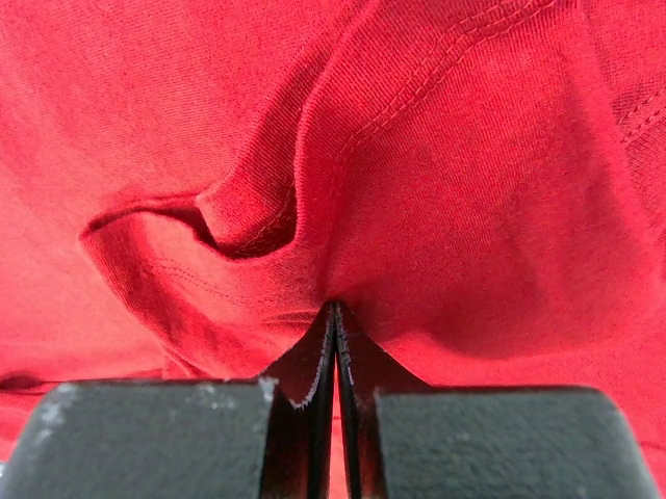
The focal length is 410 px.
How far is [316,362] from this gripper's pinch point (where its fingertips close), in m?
0.058

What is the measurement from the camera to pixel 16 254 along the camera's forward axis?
166mm

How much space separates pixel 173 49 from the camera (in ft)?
0.335

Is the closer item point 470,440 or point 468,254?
point 470,440

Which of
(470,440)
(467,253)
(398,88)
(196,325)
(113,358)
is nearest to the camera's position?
(470,440)

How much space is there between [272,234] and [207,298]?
4.1 cm

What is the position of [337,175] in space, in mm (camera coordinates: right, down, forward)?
(-1, -22, 112)

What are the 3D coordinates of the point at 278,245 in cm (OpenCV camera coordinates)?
(-2.0, -0.3, 13.0)

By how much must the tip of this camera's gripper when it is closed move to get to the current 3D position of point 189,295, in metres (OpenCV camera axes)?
(-0.056, -0.003, 0.005)

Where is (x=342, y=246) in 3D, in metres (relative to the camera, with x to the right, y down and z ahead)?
(0.000, -0.003, 0.127)

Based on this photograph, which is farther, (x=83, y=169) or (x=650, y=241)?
(x=83, y=169)

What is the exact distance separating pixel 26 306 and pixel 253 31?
17.4cm

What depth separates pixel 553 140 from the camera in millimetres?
98

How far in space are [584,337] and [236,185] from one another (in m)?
0.117

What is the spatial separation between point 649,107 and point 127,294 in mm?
166

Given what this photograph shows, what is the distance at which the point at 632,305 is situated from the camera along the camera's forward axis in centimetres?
11.6

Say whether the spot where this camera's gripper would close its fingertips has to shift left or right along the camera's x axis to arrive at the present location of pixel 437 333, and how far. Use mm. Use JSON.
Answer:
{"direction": "right", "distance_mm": 35}

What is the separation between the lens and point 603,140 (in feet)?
0.310

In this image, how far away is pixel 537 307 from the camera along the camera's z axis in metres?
0.128

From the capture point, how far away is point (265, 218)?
0.125 metres

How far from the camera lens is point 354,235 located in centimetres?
12.4

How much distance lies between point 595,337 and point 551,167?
60mm

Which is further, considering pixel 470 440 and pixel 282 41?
pixel 282 41

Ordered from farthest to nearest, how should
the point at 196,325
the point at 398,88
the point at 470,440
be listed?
the point at 196,325, the point at 398,88, the point at 470,440

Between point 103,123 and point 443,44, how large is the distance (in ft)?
0.321

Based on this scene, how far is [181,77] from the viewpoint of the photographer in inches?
4.19

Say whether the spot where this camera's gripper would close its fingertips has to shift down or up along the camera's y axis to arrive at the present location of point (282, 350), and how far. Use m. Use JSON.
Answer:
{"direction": "down", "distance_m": 0.020}
